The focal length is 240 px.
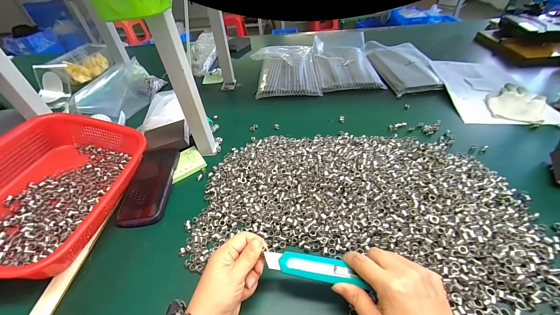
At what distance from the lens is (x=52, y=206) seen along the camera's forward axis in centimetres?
39.7

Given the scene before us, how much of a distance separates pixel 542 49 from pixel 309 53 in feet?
2.617

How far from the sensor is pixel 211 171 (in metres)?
0.473

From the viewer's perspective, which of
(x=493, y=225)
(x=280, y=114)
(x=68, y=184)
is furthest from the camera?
(x=280, y=114)

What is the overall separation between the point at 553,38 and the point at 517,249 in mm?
891

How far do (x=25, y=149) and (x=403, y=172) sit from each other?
67.8 centimetres

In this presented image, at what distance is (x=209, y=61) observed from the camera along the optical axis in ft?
2.864

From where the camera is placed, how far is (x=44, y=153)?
0.465 m

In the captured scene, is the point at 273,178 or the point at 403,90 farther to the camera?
the point at 403,90

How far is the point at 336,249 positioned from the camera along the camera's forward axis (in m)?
0.342

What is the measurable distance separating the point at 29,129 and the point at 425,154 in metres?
0.733

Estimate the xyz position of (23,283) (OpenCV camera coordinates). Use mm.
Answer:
(-432, 212, 405)

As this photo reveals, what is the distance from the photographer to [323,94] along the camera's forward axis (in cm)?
68.0

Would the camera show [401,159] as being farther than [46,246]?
Yes

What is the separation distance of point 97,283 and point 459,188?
1.847 ft

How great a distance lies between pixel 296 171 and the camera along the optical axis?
1.411 ft

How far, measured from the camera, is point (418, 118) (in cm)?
57.4

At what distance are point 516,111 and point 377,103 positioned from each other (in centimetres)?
30.4

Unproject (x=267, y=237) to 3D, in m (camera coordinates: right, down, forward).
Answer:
(-0.019, 0.121, 0.364)

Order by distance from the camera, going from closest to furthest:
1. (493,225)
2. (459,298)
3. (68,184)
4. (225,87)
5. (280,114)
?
(459,298) → (493,225) → (68,184) → (280,114) → (225,87)

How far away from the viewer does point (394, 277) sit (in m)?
0.227

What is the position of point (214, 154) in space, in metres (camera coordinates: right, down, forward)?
(-0.143, -0.007, 0.524)

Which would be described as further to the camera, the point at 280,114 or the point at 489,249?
the point at 280,114
